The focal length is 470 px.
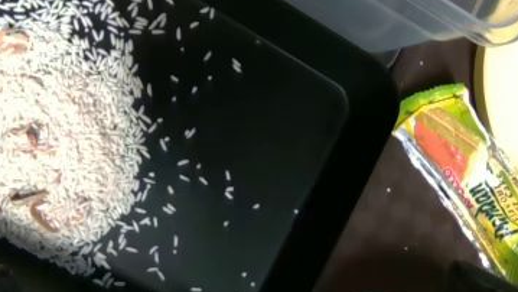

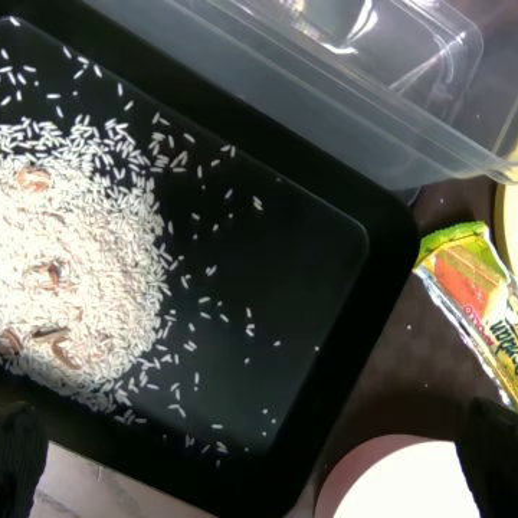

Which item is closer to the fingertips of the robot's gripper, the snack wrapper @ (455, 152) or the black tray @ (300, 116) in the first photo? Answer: The black tray
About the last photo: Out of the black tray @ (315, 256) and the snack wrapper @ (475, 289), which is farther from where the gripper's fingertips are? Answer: The snack wrapper
